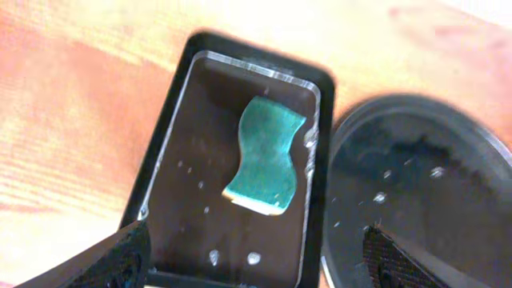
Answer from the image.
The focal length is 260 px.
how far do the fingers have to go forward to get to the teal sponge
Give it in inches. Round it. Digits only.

6

